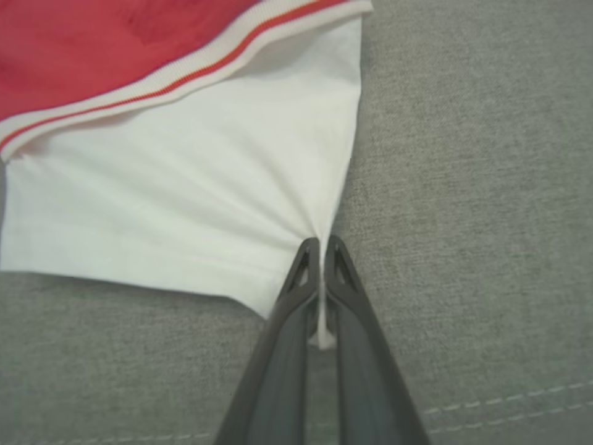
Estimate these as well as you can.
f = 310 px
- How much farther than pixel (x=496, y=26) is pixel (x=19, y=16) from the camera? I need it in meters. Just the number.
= 0.024
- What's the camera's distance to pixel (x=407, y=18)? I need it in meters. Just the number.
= 0.136
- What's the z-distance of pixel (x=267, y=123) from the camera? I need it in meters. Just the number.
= 0.120
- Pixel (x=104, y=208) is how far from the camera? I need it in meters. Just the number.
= 0.116
